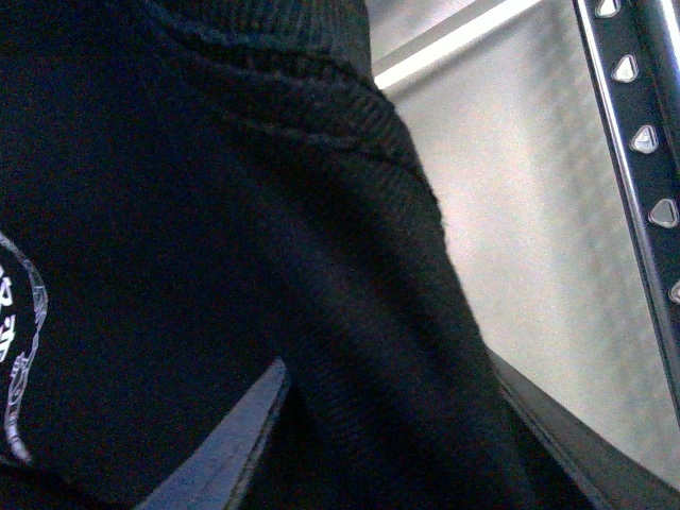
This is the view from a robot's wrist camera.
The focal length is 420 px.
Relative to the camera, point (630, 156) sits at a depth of 0.302 m.
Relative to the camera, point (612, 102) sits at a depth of 0.309 m.
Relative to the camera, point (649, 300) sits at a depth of 0.307 m.
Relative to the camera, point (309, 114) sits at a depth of 0.059 m.
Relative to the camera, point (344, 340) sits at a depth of 0.062 m.
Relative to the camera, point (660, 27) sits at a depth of 0.281 m.
